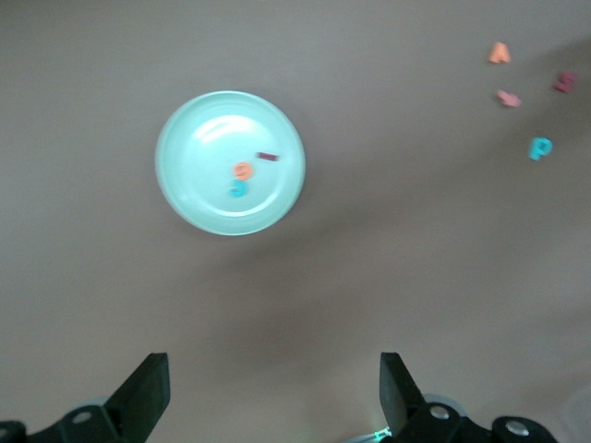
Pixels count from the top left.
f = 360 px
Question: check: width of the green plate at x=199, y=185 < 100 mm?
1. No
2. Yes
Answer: 1

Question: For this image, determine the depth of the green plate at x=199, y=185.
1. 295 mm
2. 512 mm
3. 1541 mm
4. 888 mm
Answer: 2

